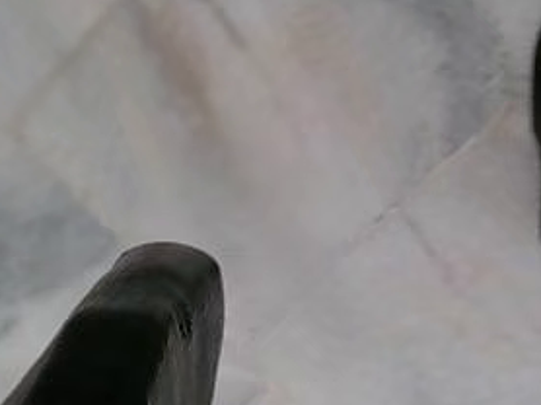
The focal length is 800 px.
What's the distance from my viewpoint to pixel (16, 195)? 70.8 centimetres
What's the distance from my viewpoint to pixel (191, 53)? 64.1 centimetres
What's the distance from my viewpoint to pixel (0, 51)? 68.5 centimetres
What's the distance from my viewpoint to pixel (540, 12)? 56.6 centimetres
